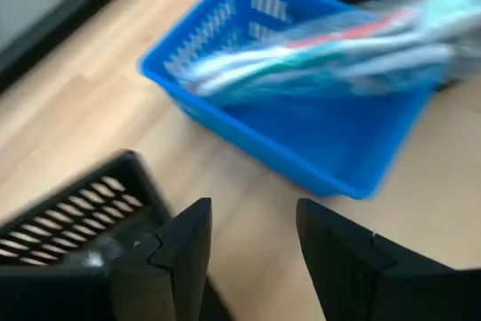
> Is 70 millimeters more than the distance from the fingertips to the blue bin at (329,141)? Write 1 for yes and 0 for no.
0
